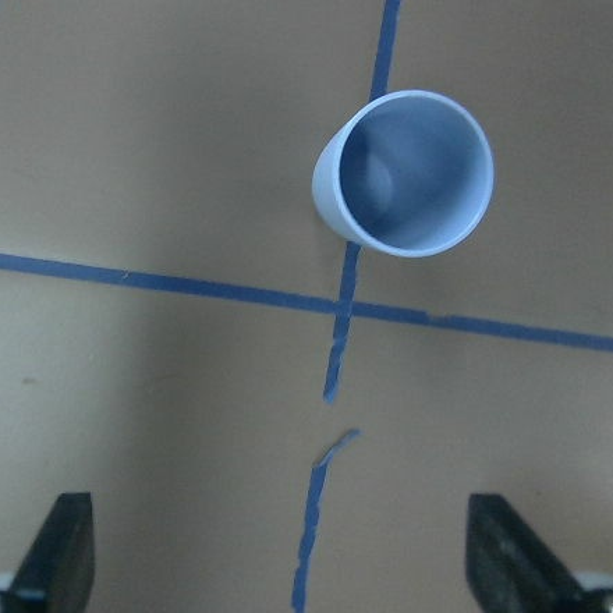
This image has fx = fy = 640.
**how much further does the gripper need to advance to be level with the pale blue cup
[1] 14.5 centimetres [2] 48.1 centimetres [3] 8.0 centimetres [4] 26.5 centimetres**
[4] 26.5 centimetres

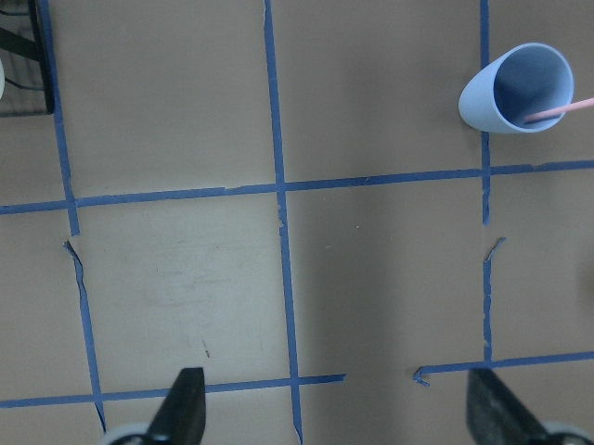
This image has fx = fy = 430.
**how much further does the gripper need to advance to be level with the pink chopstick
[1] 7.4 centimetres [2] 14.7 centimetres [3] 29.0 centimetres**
[3] 29.0 centimetres

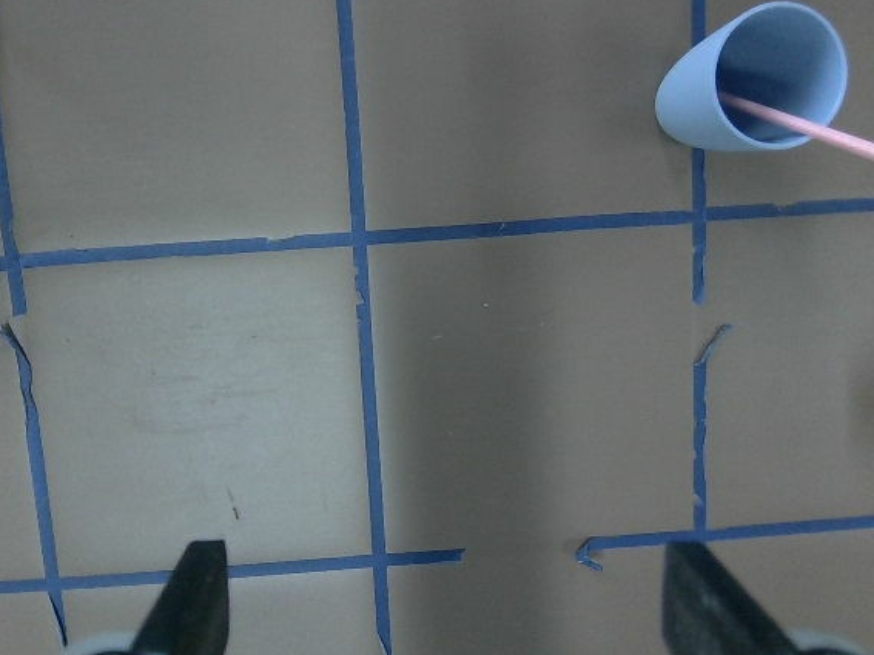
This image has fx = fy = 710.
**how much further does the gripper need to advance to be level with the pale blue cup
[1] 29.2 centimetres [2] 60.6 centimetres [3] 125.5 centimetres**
[1] 29.2 centimetres

